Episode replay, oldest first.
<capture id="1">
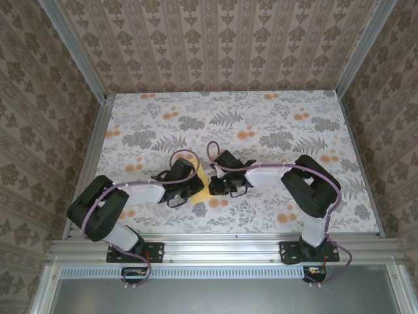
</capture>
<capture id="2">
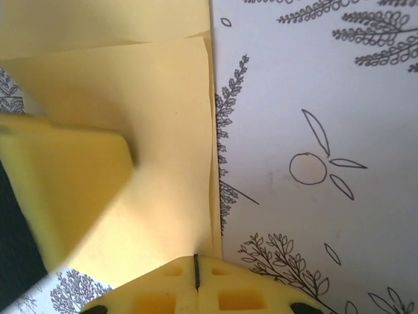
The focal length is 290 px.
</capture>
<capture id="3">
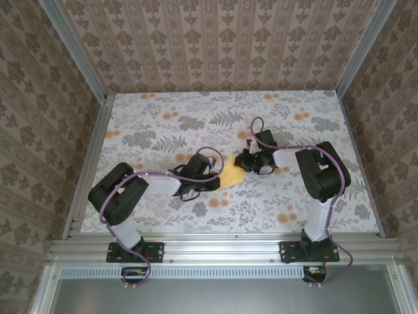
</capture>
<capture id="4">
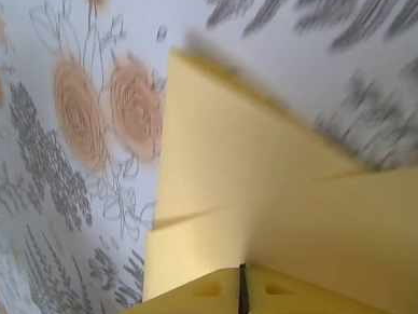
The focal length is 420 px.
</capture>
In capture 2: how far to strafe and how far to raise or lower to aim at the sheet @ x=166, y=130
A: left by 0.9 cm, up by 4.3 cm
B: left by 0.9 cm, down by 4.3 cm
A
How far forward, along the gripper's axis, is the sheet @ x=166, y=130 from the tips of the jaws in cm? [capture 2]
1.4 cm
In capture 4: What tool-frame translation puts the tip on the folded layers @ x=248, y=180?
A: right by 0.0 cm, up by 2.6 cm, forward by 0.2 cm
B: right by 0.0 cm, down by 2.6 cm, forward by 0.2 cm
A
